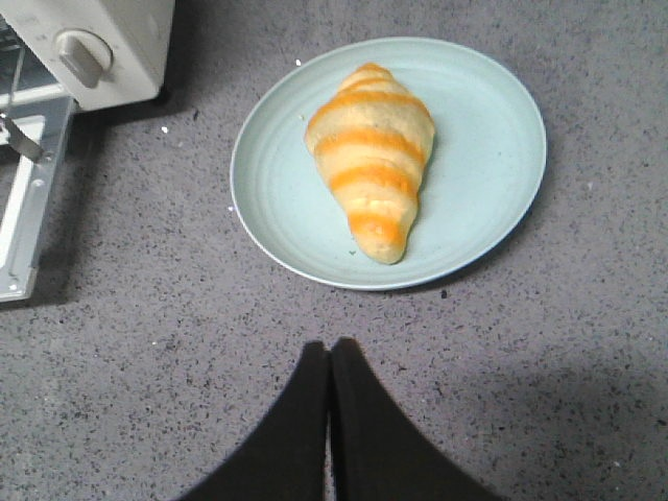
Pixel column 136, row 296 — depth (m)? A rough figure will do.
Around 0.34m.

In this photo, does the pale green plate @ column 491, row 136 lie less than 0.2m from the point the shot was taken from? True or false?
False

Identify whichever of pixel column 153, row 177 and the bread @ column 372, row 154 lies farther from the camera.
Pixel column 153, row 177.

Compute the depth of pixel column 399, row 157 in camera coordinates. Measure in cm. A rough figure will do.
31cm.

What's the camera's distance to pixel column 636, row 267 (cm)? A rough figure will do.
About 28cm from the camera.

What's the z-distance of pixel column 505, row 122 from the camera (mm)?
Looks like 339mm.

